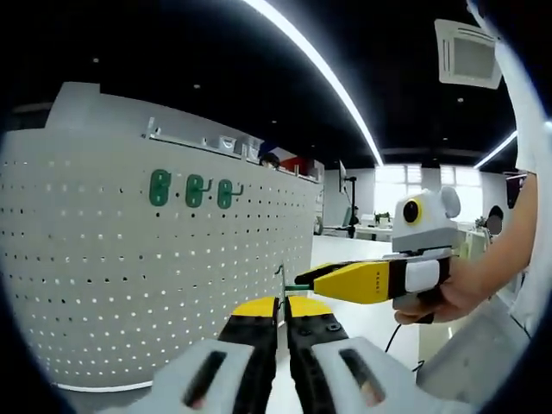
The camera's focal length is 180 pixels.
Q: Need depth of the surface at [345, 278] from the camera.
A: ~0.105 meters.
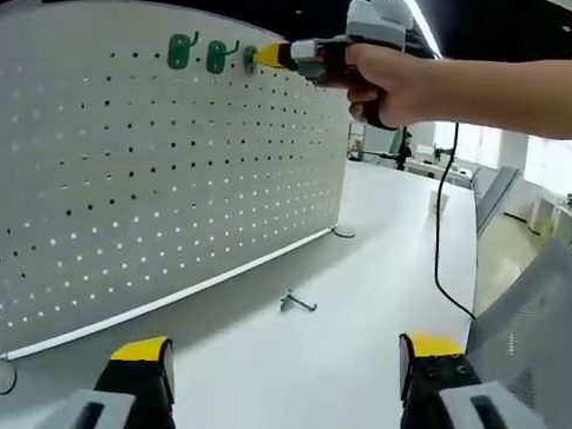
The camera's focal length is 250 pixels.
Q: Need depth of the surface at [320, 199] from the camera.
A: ~0.518 meters.
